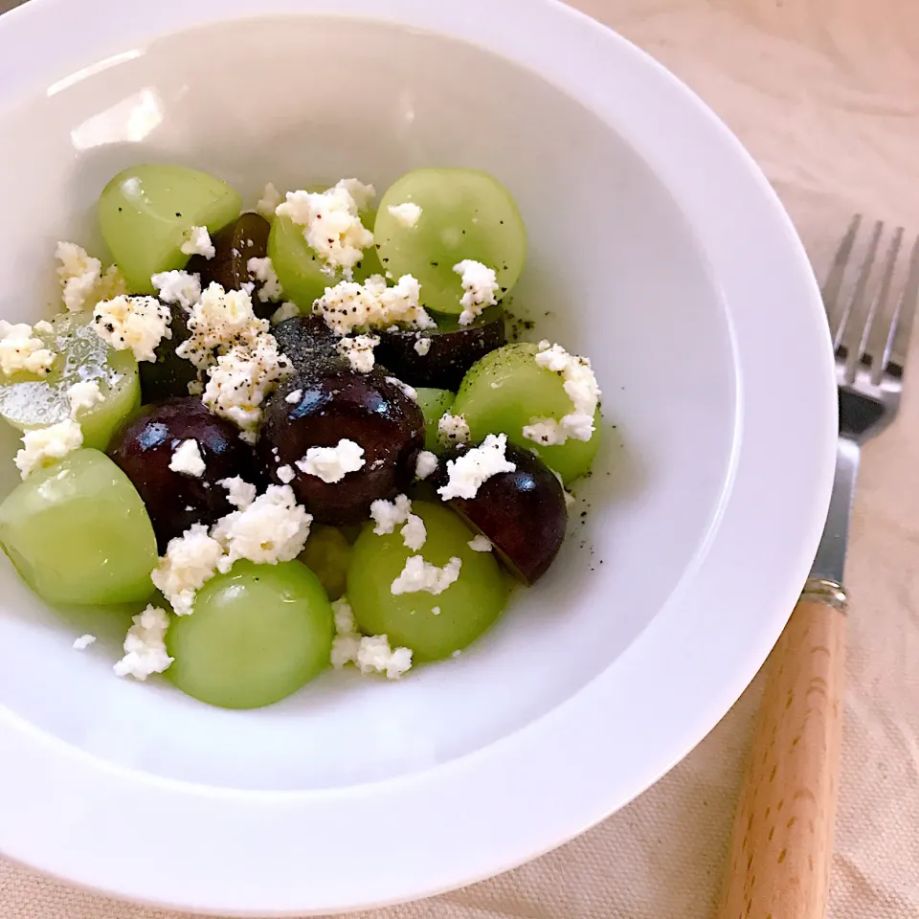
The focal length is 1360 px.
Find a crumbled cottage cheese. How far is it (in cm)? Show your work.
Pixel: (372, 305)
Opposite edges: (313, 307), (419, 303)
Apparent size = sqrt((419 - 313)^2 + (307 - 303)^2) = 106 px
Actual size ≈ 1.8 cm
Distance = focal length * actual size / apparent size = 1360 * 1.8 / 106 = 23.1 cm
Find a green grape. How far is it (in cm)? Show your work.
Pixel: (252, 636)
Opposite edges: (171, 680), (325, 595)
Apparent size = sqrt((325 - 171)^2 + (680 - 595)^2) = 176 px
Actual size ≈ 2.7 cm
Distance = focal length * actual size / apparent size = 1360 * 2.7 / 176 = 20.9 cm
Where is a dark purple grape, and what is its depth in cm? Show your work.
Pixel: (337, 421)
Opposite edges: (266, 414), (415, 458)
Apparent size = sqrt((415 - 266)^2 + (458 - 414)^2) = 155 px
Actual size ≈ 2.4 cm
Distance = focal length * actual size / apparent size = 1360 * 2.4 / 155 = 21.1 cm
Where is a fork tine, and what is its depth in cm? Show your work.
Pixel: (839, 276)
Opposite edges: (834, 347), (857, 213)
Apparent size = sqrt((857 - 834)^2 + (347 - 213)^2) = 136 px
Actual size ≈ 2.8 cm
Distance = focal length * actual size / apparent size = 1360 * 2.8 / 136 = 28.0 cm
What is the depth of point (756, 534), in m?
0.200
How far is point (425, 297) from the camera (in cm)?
23.3
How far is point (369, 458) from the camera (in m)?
0.208
